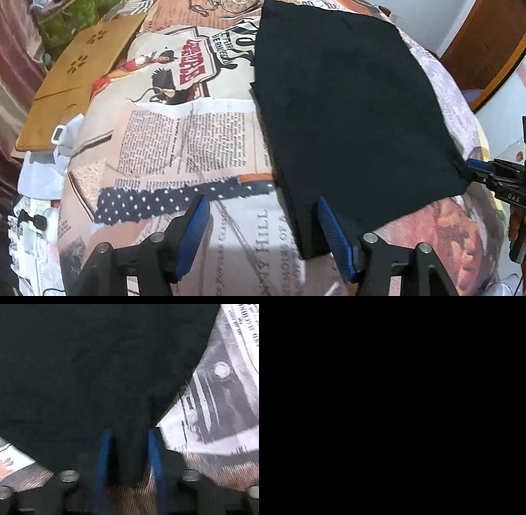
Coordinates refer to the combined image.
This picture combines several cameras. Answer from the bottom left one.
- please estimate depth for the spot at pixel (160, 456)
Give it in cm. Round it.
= 10
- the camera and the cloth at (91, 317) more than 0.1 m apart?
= yes
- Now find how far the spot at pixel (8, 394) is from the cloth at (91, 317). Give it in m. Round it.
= 0.09
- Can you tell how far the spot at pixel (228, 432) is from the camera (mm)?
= 135
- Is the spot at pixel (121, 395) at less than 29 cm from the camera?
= yes
